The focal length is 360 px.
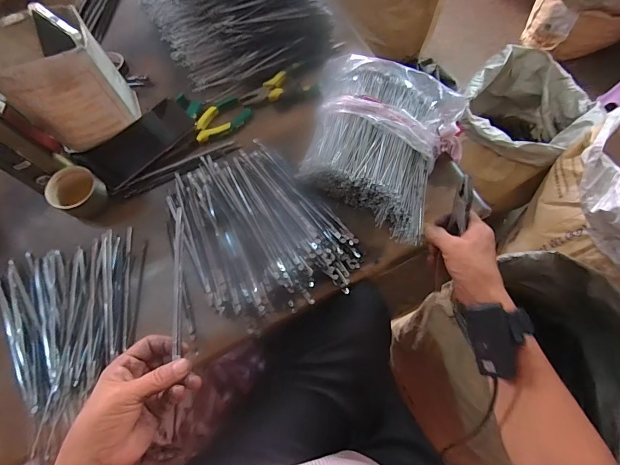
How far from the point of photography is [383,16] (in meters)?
1.008

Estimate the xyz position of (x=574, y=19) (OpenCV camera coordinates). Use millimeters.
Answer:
(983, -790, 1277)

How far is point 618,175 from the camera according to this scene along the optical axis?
0.567 meters

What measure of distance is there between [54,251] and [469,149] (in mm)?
813

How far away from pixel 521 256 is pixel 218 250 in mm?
466

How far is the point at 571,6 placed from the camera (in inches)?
49.63

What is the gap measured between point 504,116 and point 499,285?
0.875 m

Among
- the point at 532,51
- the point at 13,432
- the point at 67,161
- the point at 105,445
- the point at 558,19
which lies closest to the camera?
the point at 105,445

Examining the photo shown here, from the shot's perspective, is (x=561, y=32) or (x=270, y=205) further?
(x=561, y=32)

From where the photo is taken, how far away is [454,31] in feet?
4.872

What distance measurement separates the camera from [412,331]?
706mm

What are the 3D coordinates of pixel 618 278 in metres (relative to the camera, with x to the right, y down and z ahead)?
(0.524, 0.077, 0.582)

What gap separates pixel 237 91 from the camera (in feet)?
1.975

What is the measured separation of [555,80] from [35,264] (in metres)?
1.151

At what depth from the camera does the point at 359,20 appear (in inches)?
40.39

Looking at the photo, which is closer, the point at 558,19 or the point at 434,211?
the point at 434,211

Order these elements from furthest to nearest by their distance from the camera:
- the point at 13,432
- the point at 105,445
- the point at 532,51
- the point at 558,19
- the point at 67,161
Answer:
1. the point at 558,19
2. the point at 532,51
3. the point at 67,161
4. the point at 13,432
5. the point at 105,445

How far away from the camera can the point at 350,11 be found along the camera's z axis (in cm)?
101.4

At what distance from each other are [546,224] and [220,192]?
2.036ft

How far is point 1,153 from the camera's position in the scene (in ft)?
1.513

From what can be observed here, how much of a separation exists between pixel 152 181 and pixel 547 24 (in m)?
1.600

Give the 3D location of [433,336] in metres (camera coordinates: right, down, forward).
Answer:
(0.221, 0.184, 0.629)

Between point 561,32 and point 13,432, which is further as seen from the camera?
point 561,32
